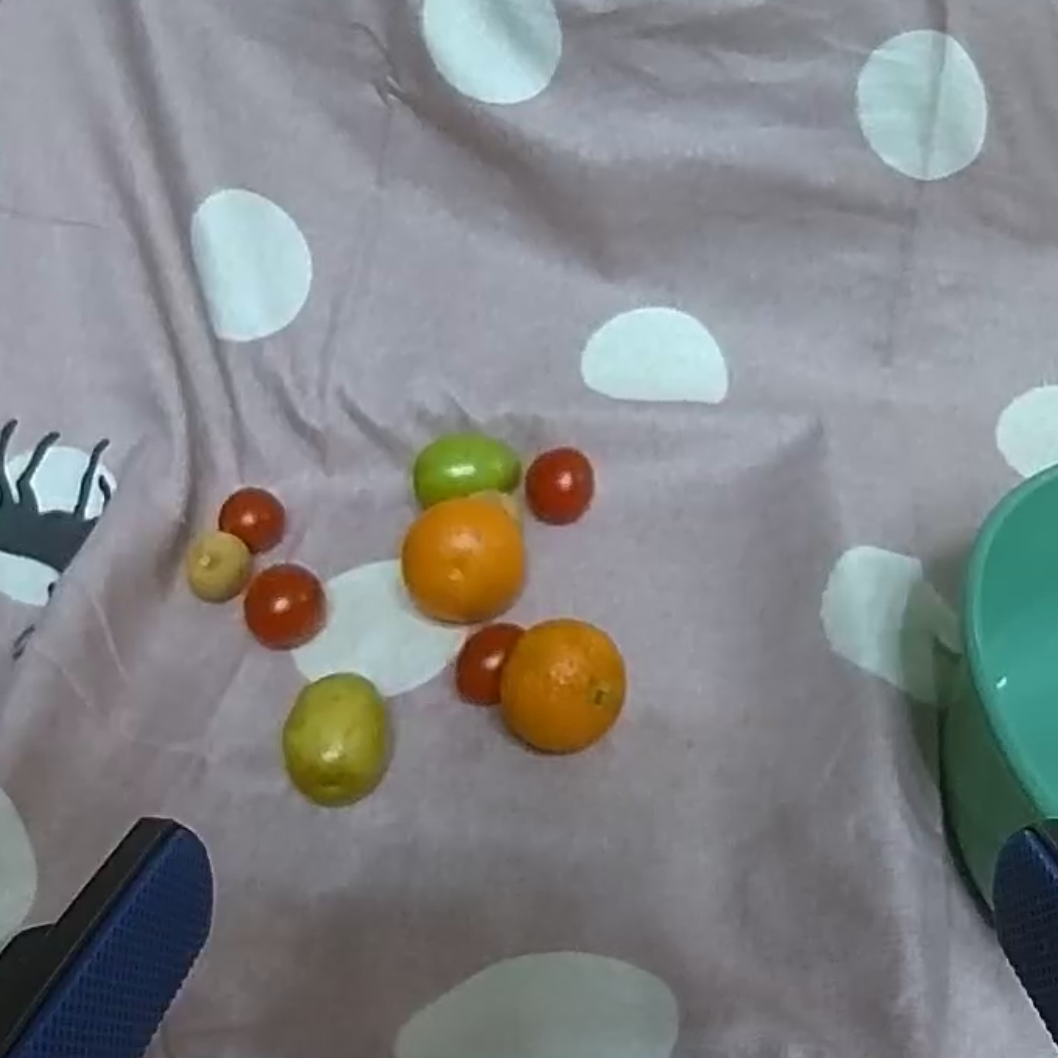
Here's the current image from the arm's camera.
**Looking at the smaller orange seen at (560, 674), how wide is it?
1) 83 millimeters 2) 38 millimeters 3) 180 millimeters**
2)

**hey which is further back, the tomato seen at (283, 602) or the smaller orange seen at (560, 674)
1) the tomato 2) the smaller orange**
1)

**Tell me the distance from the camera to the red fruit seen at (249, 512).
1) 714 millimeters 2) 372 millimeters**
2)

